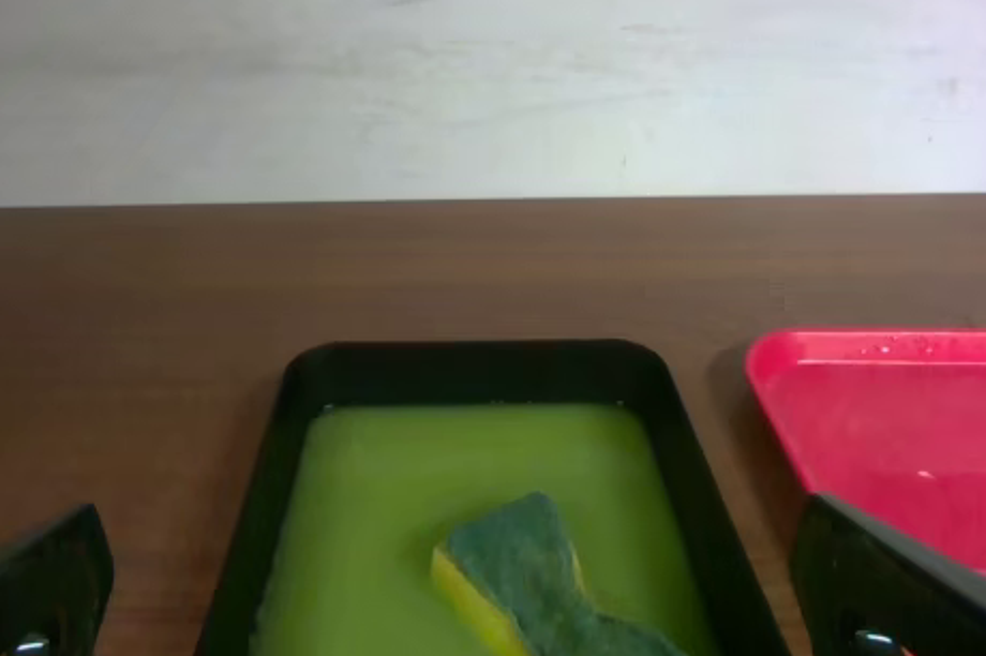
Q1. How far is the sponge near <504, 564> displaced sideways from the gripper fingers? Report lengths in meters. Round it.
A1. It comes to 0.02 m right.

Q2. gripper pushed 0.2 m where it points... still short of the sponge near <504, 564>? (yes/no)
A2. No

